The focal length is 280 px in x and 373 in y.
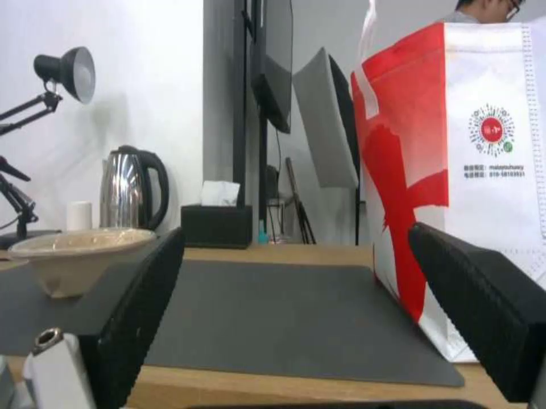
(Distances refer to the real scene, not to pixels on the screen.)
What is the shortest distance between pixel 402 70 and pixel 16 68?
1.323 metres

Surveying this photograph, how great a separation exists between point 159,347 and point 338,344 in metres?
0.203

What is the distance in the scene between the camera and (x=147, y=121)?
0.953 m

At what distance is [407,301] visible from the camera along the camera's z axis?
35.0 cm

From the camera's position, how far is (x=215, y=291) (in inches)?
18.91

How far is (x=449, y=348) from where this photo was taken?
29.3 cm

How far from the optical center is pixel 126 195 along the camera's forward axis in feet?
2.722

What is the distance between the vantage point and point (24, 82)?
1.000 metres

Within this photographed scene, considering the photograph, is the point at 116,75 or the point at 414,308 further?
the point at 116,75

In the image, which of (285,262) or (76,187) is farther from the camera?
(76,187)

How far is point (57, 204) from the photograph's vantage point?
1.021 metres

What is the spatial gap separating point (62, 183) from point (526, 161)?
4.199 ft

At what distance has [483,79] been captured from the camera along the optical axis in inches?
11.57

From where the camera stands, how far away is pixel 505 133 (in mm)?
285

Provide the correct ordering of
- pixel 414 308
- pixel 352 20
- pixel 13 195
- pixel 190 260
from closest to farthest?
pixel 414 308, pixel 190 260, pixel 13 195, pixel 352 20

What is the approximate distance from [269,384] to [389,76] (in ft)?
0.967

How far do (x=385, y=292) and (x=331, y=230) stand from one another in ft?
11.070

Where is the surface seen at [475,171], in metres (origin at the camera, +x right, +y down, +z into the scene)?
(0.205, -0.028, 0.287)

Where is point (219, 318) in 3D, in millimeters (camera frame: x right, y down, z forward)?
(-80, 115, 383)

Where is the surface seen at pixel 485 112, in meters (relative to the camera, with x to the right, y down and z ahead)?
(0.217, -0.075, 0.290)

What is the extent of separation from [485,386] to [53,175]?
129.1 centimetres

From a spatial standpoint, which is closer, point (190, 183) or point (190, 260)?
point (190, 260)

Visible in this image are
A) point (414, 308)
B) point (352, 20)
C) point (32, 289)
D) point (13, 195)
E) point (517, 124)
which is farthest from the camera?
point (352, 20)
